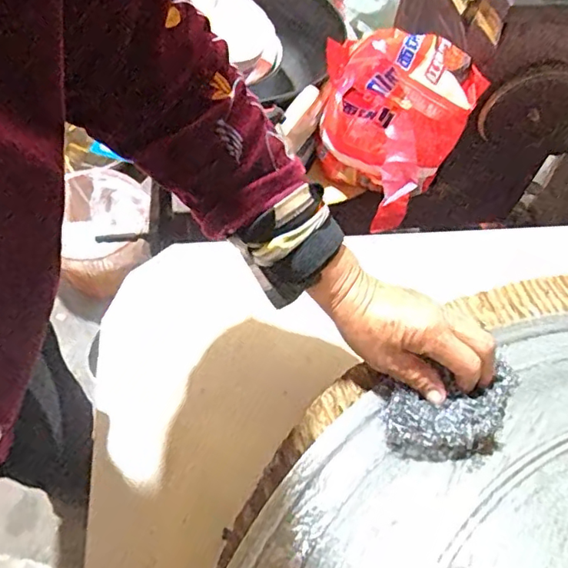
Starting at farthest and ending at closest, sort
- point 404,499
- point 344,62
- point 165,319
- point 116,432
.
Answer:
point 344,62, point 165,319, point 116,432, point 404,499

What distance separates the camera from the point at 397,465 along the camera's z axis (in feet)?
1.326

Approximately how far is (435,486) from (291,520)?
98mm

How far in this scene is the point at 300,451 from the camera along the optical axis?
1.384 feet

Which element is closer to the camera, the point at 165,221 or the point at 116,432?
the point at 116,432

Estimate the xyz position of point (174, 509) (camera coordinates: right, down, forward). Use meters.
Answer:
(-0.086, 0.173, 0.458)

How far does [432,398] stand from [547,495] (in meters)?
0.093

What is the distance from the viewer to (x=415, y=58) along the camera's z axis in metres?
0.634

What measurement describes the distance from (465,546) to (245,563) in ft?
0.449

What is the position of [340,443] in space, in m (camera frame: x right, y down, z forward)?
(0.041, 0.114, 0.422)

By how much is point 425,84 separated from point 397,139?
0.086 metres

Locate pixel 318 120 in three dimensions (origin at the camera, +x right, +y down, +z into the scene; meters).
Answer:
(0.047, -0.225, 0.743)

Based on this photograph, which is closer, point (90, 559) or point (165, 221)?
point (90, 559)

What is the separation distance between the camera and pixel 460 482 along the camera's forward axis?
382mm

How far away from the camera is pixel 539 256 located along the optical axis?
2.196ft

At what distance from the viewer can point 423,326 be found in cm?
40.4

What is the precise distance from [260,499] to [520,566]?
0.166 metres

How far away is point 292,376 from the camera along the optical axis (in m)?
0.529

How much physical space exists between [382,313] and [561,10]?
0.426 meters

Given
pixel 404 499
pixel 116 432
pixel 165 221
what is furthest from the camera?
pixel 165 221

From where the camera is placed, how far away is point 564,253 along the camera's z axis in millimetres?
671

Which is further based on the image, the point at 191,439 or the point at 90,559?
the point at 191,439

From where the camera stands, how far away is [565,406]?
16.58 inches
